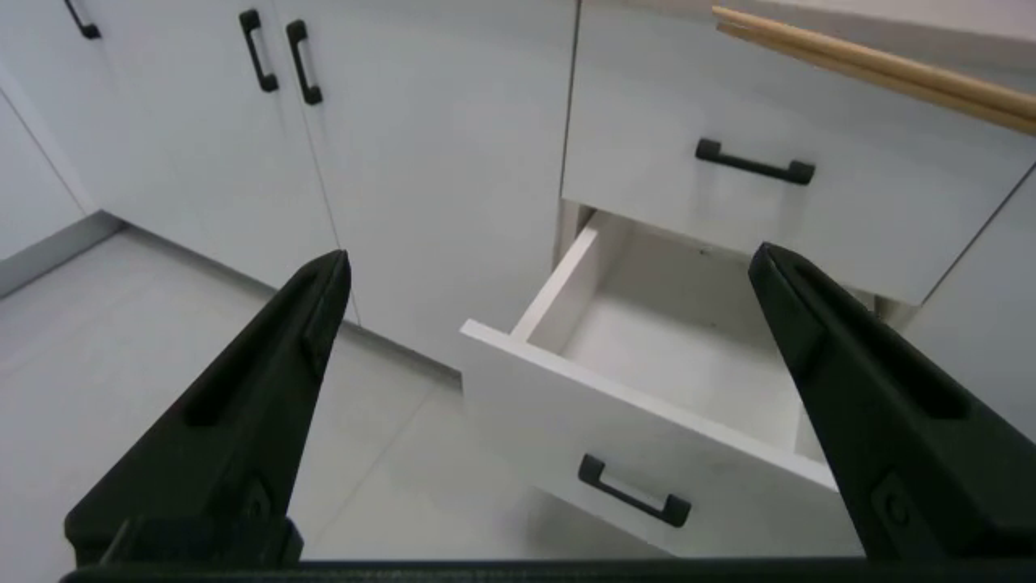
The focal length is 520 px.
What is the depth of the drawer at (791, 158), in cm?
45.5
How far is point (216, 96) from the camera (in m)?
0.776
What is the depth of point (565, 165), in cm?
58.2
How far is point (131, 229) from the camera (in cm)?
126.0
